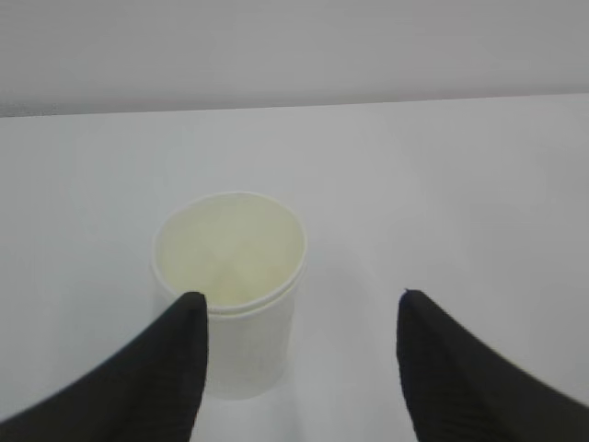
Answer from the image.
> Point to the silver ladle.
I can't see the silver ladle here.
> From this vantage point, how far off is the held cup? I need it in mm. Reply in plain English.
I don't see the held cup anywhere in the frame.
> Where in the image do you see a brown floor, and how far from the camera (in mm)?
The camera can't see the brown floor from here.
> Looking at this photo, what's the depth of the paper cup? I need it in mm. Reply in plain English.
The distance between the lens and the paper cup is 242 millimetres.
